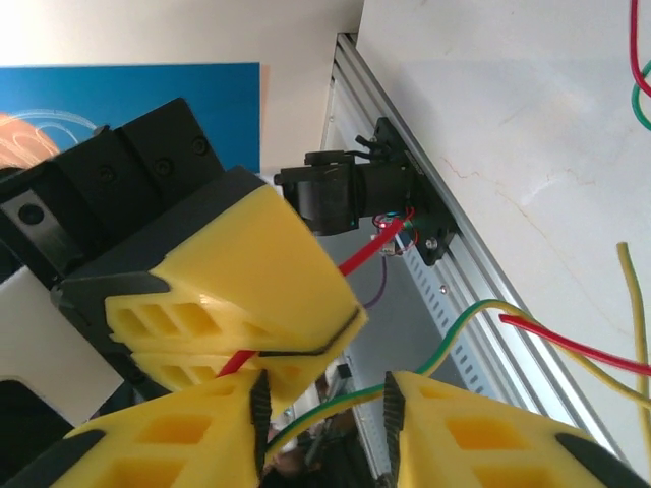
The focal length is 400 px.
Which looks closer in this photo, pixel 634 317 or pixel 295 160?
pixel 634 317

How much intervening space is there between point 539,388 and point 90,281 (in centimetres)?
33.2

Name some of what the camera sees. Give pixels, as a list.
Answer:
- green-and-yellow cable (458,331)

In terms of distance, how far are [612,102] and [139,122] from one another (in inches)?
9.89

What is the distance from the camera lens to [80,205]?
120 millimetres

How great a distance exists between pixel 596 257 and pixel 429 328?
0.244 meters

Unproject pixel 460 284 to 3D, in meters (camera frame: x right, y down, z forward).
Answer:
(0.137, 0.040, 0.400)

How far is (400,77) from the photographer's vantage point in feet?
1.510

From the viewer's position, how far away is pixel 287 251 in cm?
8.7

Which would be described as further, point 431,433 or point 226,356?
point 226,356

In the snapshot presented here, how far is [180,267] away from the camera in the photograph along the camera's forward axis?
0.081 meters

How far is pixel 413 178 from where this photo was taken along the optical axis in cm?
44.6

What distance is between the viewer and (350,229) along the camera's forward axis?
424 millimetres

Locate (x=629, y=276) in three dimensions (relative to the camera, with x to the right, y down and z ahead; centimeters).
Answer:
(18.0, 1.9, 23.2)

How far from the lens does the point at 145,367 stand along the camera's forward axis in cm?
11.2

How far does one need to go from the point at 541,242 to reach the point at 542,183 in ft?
0.141

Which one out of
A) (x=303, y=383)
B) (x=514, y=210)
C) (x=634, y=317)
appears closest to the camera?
(x=303, y=383)

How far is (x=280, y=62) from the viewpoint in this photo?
2.094ft
